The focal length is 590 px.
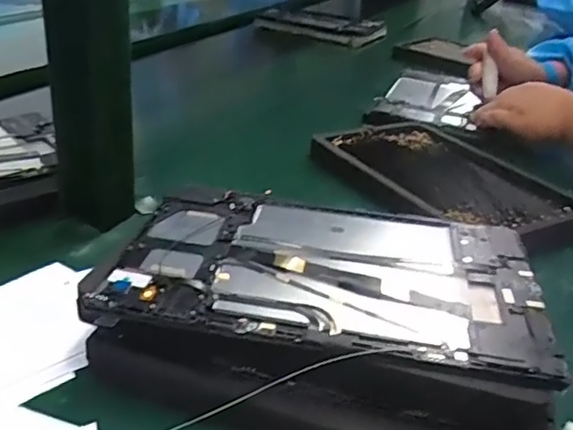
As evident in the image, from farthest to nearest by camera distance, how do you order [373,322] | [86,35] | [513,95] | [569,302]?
[513,95] → [569,302] → [86,35] → [373,322]

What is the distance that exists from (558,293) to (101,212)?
0.34 m

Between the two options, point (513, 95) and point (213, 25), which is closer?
point (513, 95)

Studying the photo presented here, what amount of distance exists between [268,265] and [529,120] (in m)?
0.45

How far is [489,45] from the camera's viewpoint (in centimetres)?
76.1

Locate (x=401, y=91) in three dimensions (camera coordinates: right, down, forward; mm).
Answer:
(157, -169, 817)

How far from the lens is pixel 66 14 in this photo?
383 mm

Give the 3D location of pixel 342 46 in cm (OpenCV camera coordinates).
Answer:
(10.4, -31.1, 110.1)

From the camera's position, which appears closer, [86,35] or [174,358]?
[174,358]

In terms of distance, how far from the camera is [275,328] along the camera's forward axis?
296mm

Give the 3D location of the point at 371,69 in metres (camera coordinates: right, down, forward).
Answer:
(0.154, -0.262, 1.078)

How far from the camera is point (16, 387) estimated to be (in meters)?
0.32

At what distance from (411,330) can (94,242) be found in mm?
257

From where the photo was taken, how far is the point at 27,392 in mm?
312

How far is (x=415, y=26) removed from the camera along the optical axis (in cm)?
205.1

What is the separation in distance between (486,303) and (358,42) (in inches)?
35.38

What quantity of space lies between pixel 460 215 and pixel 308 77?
75.5 cm

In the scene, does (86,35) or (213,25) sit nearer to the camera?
(86,35)

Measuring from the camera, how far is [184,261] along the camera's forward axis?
0.34 m

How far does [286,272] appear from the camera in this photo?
0.34m

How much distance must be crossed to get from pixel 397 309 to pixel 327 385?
5.4 centimetres

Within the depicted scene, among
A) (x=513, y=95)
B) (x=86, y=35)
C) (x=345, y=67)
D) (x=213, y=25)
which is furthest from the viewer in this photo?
(x=213, y=25)

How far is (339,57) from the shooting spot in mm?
1115
